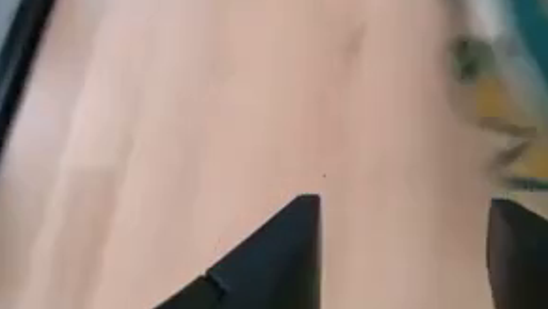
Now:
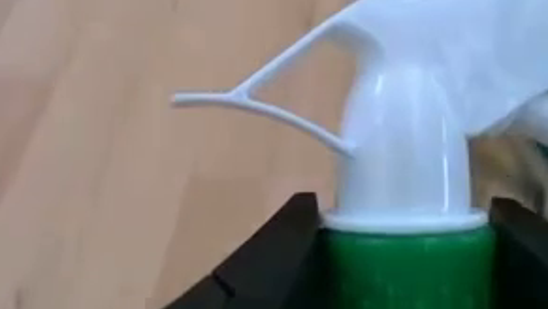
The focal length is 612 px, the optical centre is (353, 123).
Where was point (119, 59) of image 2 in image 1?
[175, 134]
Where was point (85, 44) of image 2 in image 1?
[143, 127]
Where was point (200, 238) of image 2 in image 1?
hidden
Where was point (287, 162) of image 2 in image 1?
[354, 208]
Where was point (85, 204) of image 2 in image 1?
[164, 291]
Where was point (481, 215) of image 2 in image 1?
moved
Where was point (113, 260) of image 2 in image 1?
out of view
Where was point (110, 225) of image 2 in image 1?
hidden
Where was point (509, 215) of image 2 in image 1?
on the gripper
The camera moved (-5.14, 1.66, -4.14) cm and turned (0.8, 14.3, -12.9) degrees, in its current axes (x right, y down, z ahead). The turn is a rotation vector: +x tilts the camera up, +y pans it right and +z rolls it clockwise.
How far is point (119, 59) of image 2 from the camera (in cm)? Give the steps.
In image 1: (175, 134)
Lens distortion: small
Without the rotation = (175, 134) rotated by (-0.8, -14.3, 12.9) degrees = (-5, 81)
Parallax in x = -5 - 119 = -124 px
Pixels from centre = -5 - 353 = -358 px
Depth = (focal length × move right - pixels from centre × move ahead) / parallax = (612 × (-5.14) - (-358) × (-4.14)) / (-124) = (-3145.68 - 1482.12) / (-124) = -4627.8 / (-124) = 37.3 cm
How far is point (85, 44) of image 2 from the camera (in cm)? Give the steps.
In image 1: (143, 127)
Lens distortion: small
Without the rotation = (143, 127) rotated by (-0.8, -14.3, 12.9) degrees = (-42, 65)
Parallax in x = -42 - 85 = -127 px
Pixels from centre = -42 - 353 = -395 px
Depth = (focal length × move right - pixels from centre × move ahead) / parallax = (612 × (-5.14) - (-395) × (-4.14)) / (-127) = (-3145.68 - 1635.3) / (-127) = -4780.98 / (-127) = 37.6 cm
